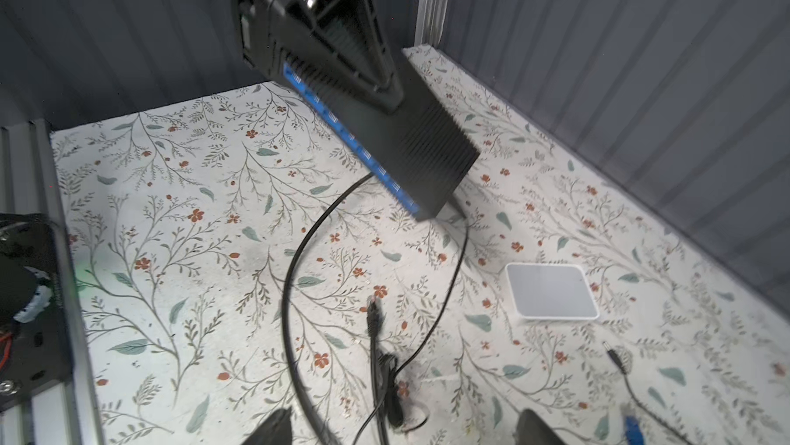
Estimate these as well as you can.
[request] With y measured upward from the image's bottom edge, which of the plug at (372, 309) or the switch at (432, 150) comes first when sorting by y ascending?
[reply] the plug
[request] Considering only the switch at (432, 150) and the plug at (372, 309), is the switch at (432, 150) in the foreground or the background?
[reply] the foreground
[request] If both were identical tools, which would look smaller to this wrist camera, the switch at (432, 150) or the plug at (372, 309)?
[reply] the plug
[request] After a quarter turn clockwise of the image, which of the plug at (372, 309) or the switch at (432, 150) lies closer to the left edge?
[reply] the plug
